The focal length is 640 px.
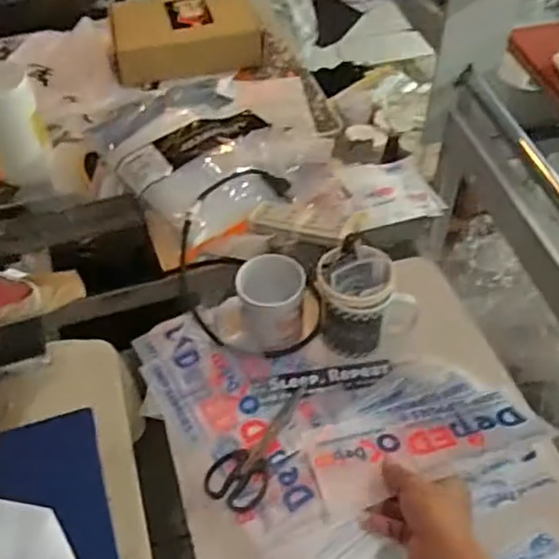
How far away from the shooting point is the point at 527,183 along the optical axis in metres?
0.998

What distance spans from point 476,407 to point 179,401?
33.6 centimetres

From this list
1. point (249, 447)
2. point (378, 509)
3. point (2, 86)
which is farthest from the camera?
point (2, 86)

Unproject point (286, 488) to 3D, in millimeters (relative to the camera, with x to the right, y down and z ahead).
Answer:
(7, 219, 665)

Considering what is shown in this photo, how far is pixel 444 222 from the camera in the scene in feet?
4.247

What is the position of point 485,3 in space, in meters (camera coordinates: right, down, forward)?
(0.329, -0.443, 1.042)

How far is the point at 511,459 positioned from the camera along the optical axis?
0.683 metres

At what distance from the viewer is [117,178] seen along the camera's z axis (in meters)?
0.953

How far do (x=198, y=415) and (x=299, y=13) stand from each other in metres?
1.804

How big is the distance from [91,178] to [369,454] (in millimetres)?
611

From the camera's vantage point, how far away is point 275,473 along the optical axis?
0.679m

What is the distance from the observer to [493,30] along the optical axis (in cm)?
108.4

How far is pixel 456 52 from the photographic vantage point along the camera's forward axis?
1108 millimetres

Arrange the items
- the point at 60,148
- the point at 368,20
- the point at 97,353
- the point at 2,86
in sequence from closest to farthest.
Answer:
1. the point at 97,353
2. the point at 2,86
3. the point at 60,148
4. the point at 368,20

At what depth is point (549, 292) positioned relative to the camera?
967 mm

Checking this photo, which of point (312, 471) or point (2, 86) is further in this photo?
point (2, 86)

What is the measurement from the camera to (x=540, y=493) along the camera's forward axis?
668mm

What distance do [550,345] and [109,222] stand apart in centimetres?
83.4

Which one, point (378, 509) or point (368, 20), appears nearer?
point (378, 509)

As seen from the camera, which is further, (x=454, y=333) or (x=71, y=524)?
(x=454, y=333)

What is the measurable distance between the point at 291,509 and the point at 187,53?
807 millimetres

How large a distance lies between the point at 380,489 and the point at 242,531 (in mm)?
146

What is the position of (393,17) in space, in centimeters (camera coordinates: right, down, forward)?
(47.1, -108.3, 267.0)
